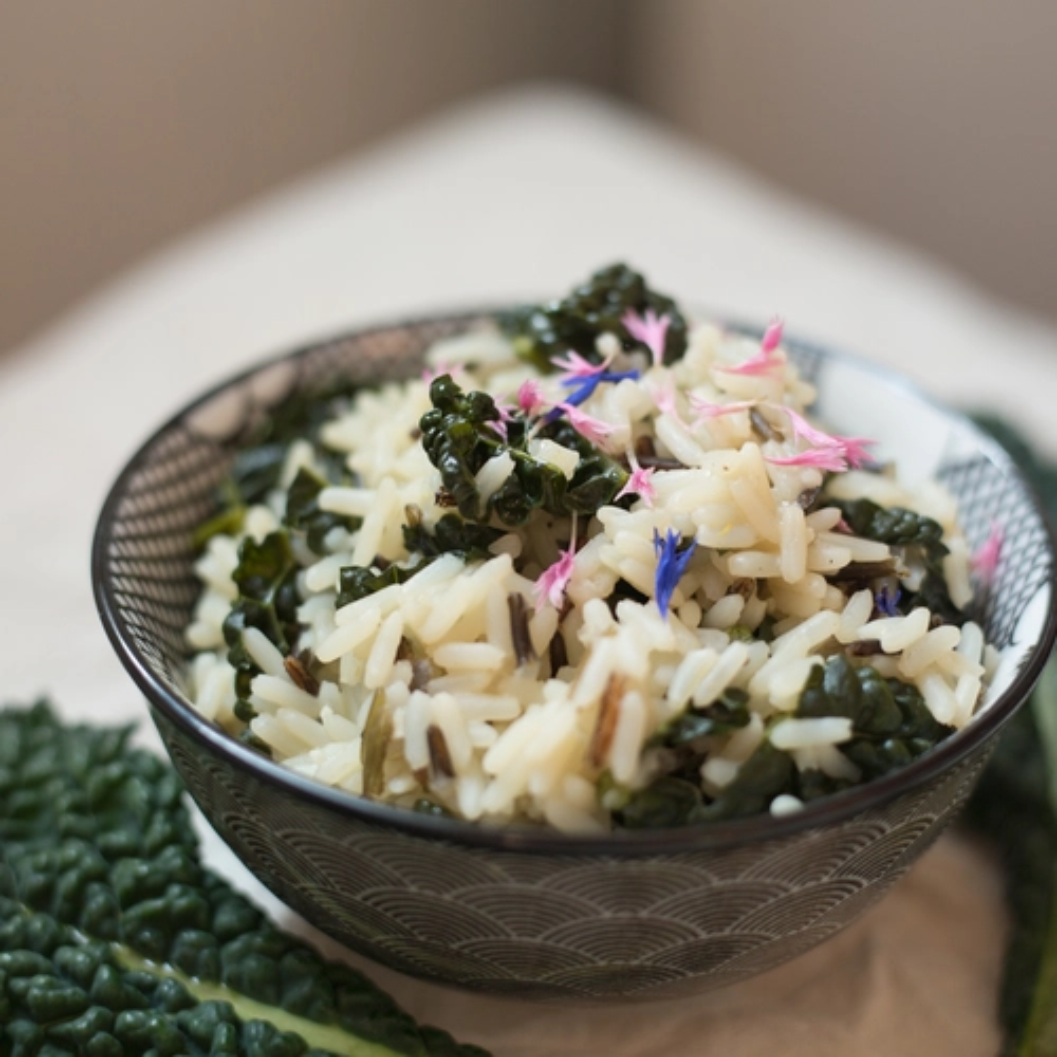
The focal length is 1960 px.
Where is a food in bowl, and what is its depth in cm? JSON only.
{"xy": [586, 584], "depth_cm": 24.7}
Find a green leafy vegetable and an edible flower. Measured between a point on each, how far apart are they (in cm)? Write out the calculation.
Green leafy vegetable: pixel (529, 474), depth ≈ 25.3 cm
Edible flower: pixel (669, 565), depth ≈ 24.3 cm
Difference in the image plane ≈ 2.1 cm
Depth difference = 25.3 − 24.3 = 1.0 cm
Straight-line distance = √(difference in the image plane² + depth difference²) = √(2.1² + 1.0²) = 2.3 cm
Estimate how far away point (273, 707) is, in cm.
25.5
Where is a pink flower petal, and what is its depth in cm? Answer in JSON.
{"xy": [554, 580], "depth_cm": 24.7}
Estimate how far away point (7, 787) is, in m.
0.293
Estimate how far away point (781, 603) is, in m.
0.254
